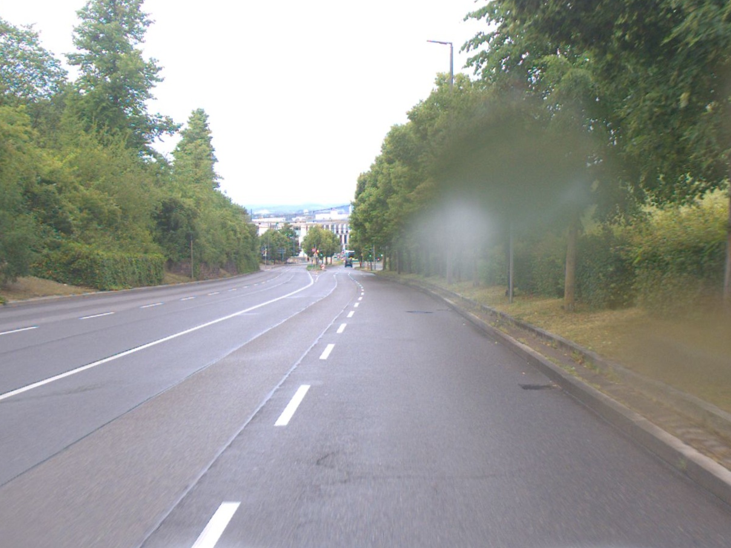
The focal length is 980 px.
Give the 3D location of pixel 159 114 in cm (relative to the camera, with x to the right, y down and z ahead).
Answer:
(-1162, -862, 5567)

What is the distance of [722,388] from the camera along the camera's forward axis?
904 cm

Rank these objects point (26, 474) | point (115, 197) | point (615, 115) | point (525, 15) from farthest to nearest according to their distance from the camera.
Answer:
point (115, 197)
point (615, 115)
point (525, 15)
point (26, 474)

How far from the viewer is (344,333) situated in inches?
795

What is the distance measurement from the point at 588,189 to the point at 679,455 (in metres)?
14.9

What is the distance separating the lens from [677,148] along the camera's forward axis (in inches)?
488

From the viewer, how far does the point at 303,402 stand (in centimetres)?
1057

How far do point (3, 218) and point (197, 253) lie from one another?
31165mm

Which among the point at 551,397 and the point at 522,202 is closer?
the point at 551,397

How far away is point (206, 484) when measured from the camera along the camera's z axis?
6.69 meters

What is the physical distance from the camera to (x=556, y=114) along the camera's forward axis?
18003mm

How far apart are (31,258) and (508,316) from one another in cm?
1679

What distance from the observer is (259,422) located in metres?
9.15

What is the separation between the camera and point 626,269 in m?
19.4

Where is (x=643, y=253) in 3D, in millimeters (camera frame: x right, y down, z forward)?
(4615, -323, 16069)

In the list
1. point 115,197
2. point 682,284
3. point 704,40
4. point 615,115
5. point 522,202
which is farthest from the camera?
point 115,197

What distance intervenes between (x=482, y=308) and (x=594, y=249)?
7706 millimetres

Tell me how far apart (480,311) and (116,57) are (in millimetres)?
35269

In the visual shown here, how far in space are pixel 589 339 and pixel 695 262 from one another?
77.7 inches

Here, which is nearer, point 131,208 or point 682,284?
point 682,284

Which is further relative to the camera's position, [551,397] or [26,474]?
[551,397]

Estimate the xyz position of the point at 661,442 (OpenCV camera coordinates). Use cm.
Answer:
(249, 135, 811)

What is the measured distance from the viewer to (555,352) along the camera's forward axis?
1437 centimetres
